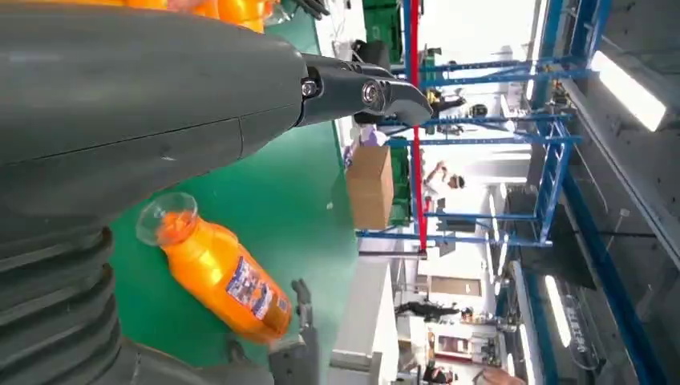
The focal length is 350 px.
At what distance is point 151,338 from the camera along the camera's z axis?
38.1cm

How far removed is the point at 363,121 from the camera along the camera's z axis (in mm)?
1148

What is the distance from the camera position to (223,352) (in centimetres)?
50.3

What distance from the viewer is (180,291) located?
425mm

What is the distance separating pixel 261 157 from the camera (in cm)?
60.4
